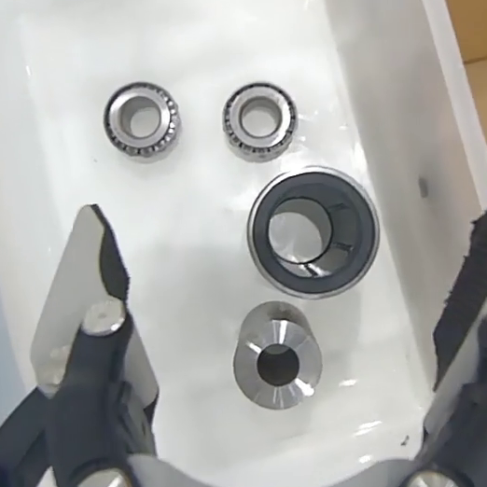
### Is the large bearing at (140, 113) too wide to fit between the fingers when they open to 5 centimetres?
No.

### Would the large bearing at (140, 113) need to be nudged right or left to be horizontally centred in the image?
right

